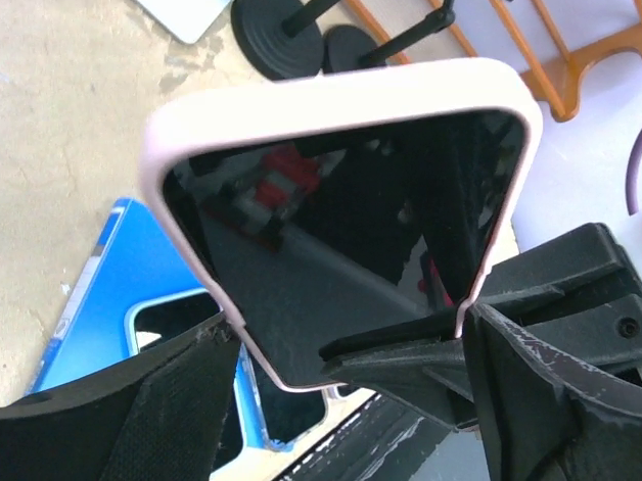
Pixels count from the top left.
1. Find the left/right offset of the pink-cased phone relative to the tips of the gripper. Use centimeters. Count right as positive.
-1.3
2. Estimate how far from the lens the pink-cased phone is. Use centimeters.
7.0
